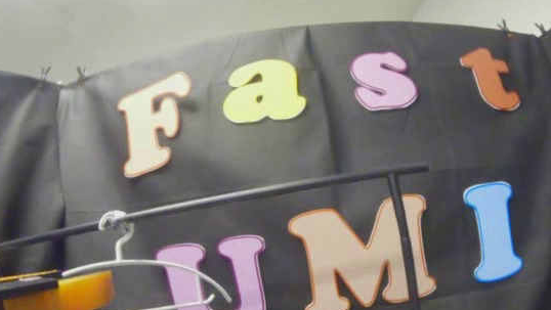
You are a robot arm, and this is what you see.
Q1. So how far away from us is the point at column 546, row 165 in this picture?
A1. Roughly 0.815m.

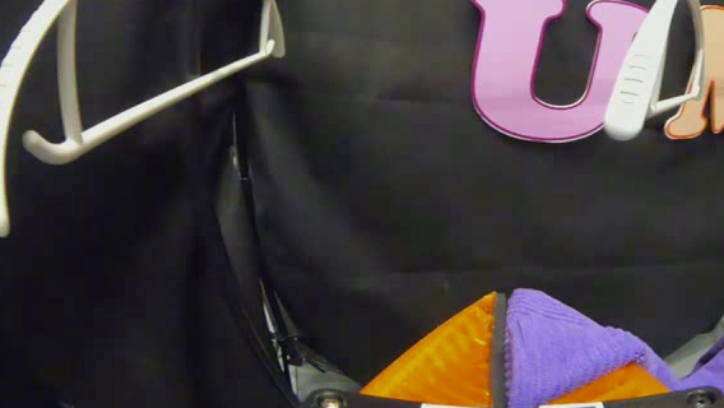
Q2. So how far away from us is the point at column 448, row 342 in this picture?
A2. Roughly 0.119m.

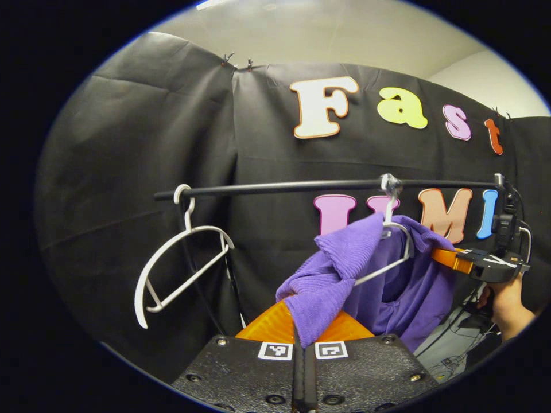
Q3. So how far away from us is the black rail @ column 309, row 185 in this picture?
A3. Roughly 0.263m.

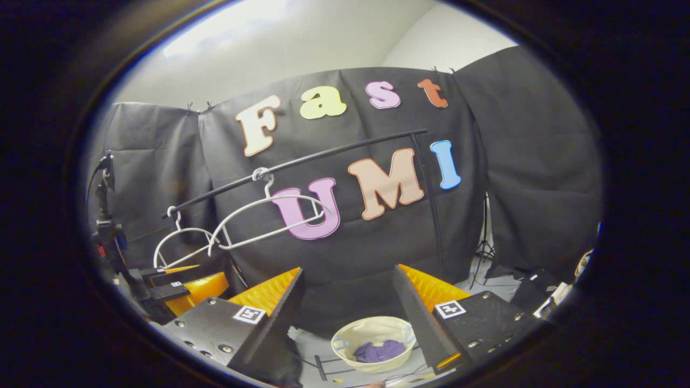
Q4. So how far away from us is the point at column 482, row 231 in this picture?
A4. Roughly 1.125m.

